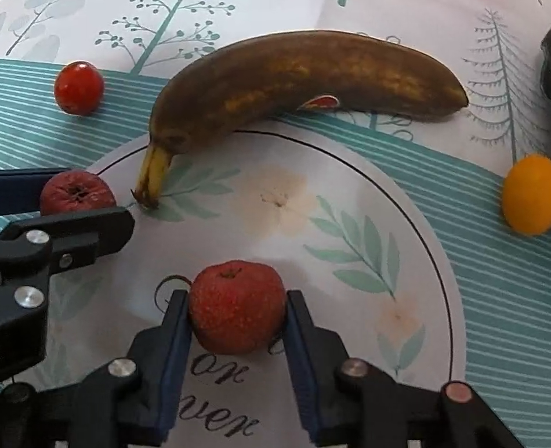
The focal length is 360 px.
Between the spot at (111, 158) and the spot at (101, 200), the greater distance from the camera belongs to the spot at (111, 158).
The 3D distance between the spot at (281, 123) and the spot at (79, 33) comes to 15.6 cm.
From the spot at (489, 365) to the spot at (111, 158) it is 19.4 cm.
distance from the spot at (228, 418) to the spot at (101, 200) is roughly 9.5 cm
The camera depth at the spot at (228, 418) is 11.8 cm.
The spot at (281, 123) appears at a camera distance of 15.6 cm.
